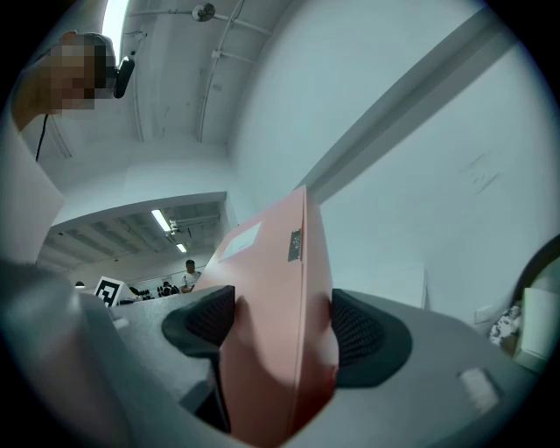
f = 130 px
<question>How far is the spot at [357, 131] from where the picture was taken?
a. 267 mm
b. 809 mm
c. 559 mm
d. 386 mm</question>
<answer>c</answer>
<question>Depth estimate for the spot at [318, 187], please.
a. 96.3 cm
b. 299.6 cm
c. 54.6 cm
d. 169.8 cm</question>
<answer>a</answer>
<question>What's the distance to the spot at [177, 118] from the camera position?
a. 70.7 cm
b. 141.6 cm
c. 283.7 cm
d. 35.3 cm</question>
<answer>b</answer>
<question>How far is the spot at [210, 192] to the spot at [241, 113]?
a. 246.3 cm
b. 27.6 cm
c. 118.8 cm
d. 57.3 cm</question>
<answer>c</answer>
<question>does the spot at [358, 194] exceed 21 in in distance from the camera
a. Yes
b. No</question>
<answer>a</answer>
